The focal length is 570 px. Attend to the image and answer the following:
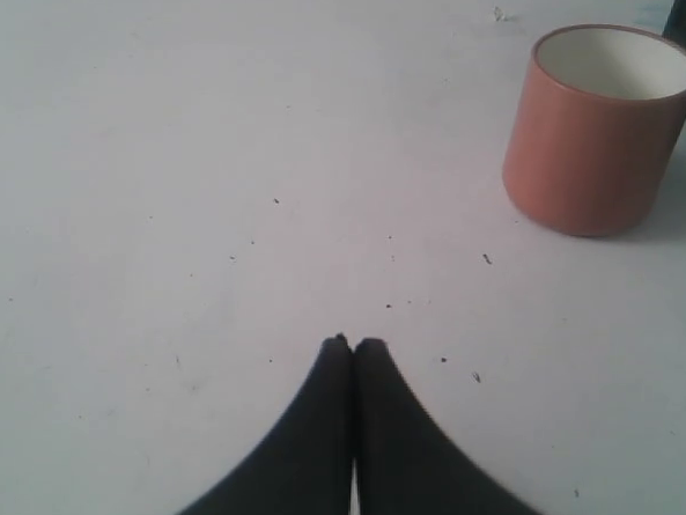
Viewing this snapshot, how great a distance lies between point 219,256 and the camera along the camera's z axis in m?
0.317

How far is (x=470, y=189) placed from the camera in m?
0.349

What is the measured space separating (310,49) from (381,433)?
0.468m

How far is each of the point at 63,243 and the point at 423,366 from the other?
216 mm

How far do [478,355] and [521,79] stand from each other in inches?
10.60

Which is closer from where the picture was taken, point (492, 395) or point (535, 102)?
point (492, 395)

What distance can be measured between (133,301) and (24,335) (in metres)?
0.052

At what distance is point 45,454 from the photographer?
0.241 metres

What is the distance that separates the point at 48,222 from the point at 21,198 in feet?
0.117

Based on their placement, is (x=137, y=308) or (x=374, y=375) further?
(x=137, y=308)

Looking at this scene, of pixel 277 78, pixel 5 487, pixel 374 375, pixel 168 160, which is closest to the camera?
pixel 374 375

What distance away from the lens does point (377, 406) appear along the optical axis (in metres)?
0.088

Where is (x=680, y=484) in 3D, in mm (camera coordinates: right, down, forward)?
(127, 85, 220)

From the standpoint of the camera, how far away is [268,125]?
41.0cm

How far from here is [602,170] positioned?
283 mm

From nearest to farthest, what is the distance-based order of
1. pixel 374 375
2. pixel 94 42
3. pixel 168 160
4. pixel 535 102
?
pixel 374 375 < pixel 535 102 < pixel 168 160 < pixel 94 42

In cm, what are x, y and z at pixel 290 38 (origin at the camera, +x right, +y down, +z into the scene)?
(-4.8, -20.1, 51.6)

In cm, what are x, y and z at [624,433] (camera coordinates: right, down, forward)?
(11.3, 7.1, 23.5)

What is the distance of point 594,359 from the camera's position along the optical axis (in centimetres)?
25.9

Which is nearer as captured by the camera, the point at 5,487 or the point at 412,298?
the point at 5,487

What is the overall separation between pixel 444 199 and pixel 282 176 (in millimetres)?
105

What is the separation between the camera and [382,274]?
0.992 feet

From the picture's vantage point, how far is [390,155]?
0.379 m
